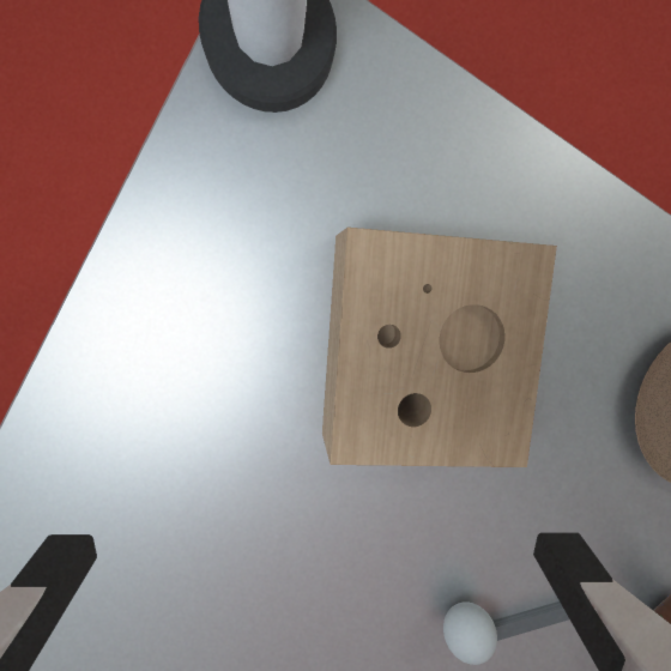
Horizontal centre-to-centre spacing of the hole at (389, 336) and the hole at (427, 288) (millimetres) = 39 mm
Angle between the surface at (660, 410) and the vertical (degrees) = 90°
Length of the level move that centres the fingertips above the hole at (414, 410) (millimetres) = 84 mm
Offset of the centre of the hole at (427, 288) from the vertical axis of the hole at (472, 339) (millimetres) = 46 mm
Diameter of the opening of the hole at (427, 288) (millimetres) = 6 mm
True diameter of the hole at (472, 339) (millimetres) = 46 mm
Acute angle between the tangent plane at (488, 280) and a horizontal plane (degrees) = 0°
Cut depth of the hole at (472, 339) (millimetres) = 7 mm
